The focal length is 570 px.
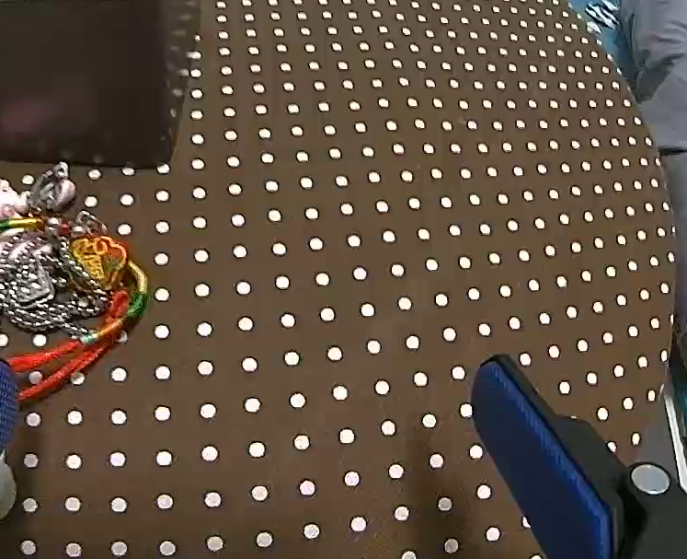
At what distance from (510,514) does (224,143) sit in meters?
0.153

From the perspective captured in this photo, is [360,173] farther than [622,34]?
No

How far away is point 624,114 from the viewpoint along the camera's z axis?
0.802 feet

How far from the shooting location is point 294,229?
180 mm

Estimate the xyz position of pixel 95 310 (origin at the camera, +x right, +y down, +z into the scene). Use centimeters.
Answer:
(-6.8, 1.0, 14.7)

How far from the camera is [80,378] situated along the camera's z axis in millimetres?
142

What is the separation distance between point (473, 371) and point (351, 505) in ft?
0.175

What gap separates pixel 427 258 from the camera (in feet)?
0.602

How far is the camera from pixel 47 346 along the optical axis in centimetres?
14.2

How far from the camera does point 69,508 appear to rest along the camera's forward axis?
12.6 cm

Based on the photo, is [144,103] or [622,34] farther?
[622,34]

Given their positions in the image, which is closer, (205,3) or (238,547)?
(238,547)

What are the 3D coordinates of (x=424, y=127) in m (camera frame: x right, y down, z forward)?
(0.032, -0.058, 0.213)

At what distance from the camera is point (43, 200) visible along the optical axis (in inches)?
6.28

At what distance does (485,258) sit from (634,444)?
0.082 metres

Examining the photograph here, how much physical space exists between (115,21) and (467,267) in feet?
0.427

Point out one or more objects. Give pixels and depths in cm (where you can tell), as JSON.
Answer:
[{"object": "silver chain", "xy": [25, 291]}, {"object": "open grey box", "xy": [6, 33], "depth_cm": 12.1}]

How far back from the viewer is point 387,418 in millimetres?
155
